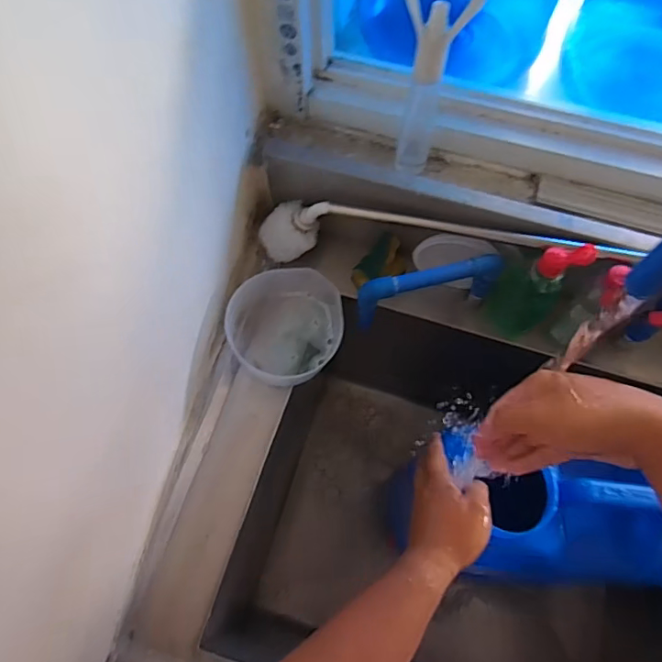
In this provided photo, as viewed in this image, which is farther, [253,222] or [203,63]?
[253,222]

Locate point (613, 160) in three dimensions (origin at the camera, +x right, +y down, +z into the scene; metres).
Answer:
(0.332, -0.200, 0.604)

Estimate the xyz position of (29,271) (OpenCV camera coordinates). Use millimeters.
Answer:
(-208, -41, 354)

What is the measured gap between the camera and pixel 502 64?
732 millimetres

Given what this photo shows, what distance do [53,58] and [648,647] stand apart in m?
1.056

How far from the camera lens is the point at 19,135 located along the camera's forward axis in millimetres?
323

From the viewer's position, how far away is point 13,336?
0.351m

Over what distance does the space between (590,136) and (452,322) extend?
0.281 meters

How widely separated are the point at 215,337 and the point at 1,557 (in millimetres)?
360

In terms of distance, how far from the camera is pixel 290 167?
646mm

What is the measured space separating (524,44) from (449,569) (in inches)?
26.91

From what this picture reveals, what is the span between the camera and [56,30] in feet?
1.067

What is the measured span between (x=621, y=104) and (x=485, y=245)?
1.054 feet

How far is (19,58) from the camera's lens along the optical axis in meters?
0.310

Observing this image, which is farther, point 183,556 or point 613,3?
point 613,3

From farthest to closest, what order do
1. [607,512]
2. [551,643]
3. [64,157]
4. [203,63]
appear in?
[551,643] → [607,512] → [203,63] → [64,157]

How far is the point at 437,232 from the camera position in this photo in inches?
25.78

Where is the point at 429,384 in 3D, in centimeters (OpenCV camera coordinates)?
(22.2, 12.1, 115.9)

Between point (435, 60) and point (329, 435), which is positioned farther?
point (329, 435)

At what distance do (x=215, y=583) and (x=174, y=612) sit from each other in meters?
0.050

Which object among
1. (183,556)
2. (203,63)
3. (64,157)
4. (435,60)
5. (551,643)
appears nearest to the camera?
(64,157)

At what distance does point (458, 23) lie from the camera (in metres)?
0.507

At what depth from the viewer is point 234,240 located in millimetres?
684
